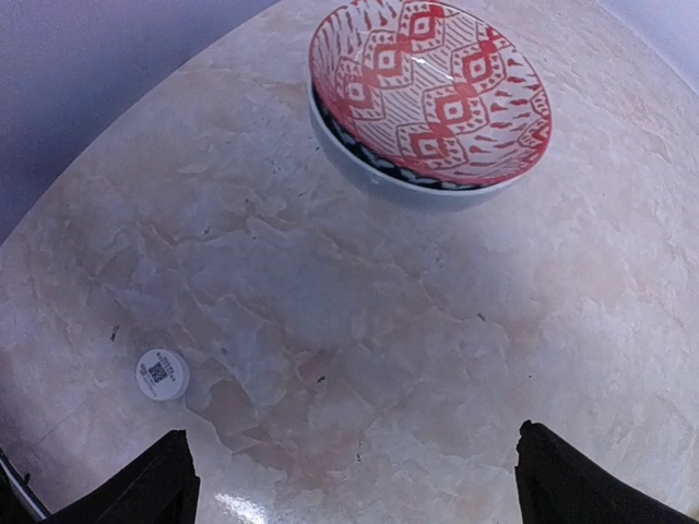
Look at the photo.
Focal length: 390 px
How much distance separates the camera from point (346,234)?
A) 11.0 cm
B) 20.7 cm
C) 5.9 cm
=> B)
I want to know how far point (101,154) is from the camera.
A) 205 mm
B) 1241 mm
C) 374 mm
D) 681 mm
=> A)
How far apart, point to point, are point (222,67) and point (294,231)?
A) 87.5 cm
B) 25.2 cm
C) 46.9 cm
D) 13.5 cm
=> D)
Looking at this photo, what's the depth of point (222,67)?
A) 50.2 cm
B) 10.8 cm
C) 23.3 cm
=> C)
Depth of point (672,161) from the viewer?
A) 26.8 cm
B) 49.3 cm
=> A)
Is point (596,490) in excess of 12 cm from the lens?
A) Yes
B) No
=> B)
